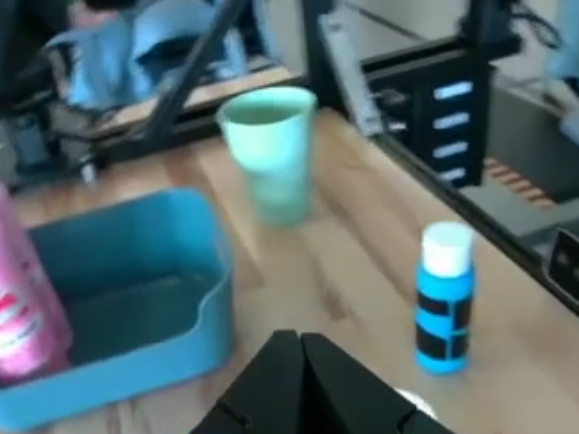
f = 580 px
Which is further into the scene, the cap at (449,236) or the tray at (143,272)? tray
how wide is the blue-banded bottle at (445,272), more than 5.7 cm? no
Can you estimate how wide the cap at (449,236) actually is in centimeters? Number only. 2.6
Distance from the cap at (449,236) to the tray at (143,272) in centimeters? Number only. 25.8
